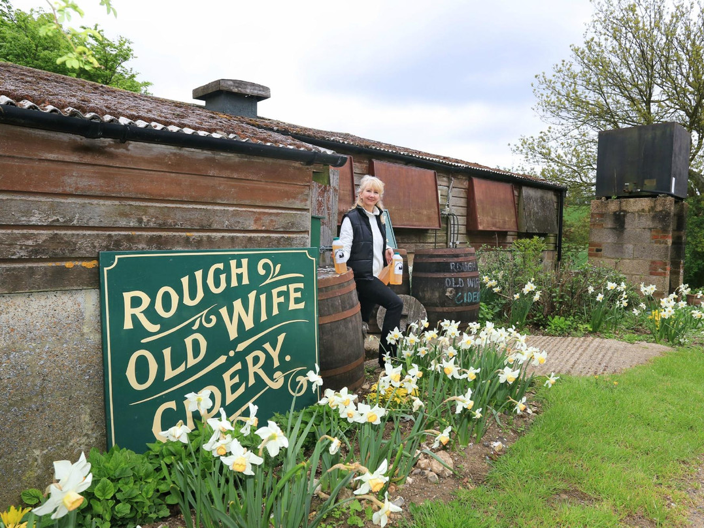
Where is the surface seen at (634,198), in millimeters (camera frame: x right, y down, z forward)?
(5372, -1238, 8739)

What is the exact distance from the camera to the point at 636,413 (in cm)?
345

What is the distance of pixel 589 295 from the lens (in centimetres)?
676

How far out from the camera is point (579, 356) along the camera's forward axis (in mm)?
5135

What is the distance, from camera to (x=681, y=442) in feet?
9.98

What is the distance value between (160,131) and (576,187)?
53.1 ft

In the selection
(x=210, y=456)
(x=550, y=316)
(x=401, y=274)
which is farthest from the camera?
(x=550, y=316)

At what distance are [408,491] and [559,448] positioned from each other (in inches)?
44.2

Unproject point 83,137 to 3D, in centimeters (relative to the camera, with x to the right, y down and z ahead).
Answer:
(-143, -68, 246)

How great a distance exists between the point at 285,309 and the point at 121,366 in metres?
1.07

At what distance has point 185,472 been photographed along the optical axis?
193 cm

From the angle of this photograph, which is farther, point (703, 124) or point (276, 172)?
point (703, 124)

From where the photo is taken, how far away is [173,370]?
270cm

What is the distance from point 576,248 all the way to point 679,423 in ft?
26.9

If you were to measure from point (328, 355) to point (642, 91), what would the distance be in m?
15.7

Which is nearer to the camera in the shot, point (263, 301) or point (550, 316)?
point (263, 301)

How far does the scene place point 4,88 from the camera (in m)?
2.38

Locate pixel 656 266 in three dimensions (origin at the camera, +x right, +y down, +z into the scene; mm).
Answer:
(5562, 54, 8387)

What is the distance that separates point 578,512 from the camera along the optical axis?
2204mm

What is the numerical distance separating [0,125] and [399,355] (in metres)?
3.05

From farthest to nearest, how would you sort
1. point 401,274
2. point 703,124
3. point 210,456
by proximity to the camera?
point 703,124 → point 401,274 → point 210,456

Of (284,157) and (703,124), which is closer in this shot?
(284,157)

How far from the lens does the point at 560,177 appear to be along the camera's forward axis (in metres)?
16.4
